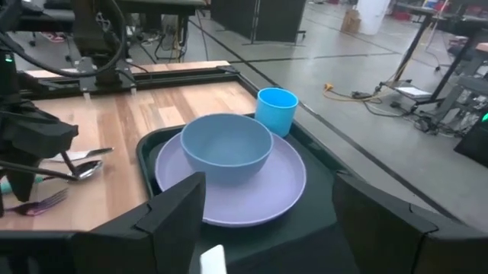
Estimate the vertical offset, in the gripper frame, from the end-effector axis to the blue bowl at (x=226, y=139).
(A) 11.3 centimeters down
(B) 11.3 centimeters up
(A)
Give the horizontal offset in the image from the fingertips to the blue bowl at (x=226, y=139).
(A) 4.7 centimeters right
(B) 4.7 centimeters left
(B)
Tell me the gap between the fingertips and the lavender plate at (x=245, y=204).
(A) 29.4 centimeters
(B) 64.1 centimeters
(A)
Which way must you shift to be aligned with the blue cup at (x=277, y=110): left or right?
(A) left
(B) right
(B)
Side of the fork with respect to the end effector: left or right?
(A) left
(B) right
(A)
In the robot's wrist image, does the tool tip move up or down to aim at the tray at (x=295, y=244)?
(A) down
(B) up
(A)
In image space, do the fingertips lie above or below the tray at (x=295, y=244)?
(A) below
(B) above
(B)
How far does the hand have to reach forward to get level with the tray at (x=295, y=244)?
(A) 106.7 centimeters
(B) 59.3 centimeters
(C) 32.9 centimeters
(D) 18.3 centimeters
(D)
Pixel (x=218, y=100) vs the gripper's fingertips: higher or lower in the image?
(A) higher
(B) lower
(A)
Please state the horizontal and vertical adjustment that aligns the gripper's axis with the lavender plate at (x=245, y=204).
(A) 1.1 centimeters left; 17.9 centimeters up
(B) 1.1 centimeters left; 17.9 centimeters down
(B)
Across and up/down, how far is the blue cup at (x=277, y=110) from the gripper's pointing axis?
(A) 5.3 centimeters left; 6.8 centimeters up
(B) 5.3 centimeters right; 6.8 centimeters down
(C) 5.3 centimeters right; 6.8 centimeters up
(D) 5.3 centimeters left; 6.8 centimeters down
(B)
